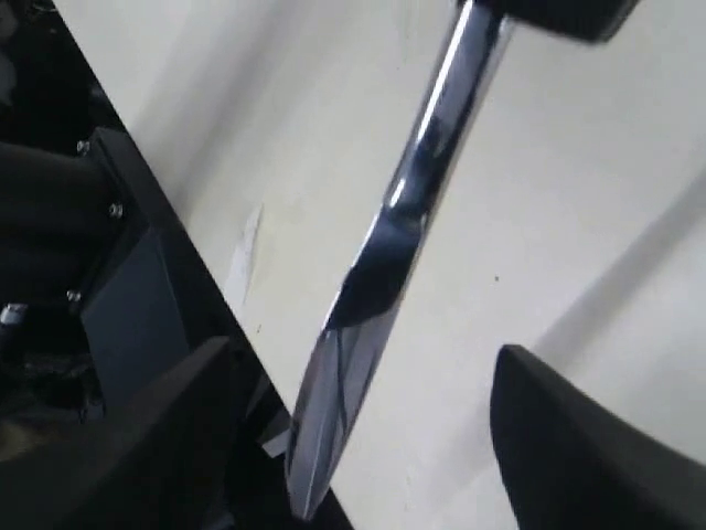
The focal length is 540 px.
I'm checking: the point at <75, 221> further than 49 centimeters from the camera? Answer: no
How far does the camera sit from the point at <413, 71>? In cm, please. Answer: 24.0 centimeters
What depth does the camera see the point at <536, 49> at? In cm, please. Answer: 20.5 centimeters
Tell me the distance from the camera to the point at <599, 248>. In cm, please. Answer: 18.3 centimeters
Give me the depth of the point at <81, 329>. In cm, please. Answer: 41.6 centimeters
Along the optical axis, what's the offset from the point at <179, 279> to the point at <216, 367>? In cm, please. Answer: -23.9 centimeters
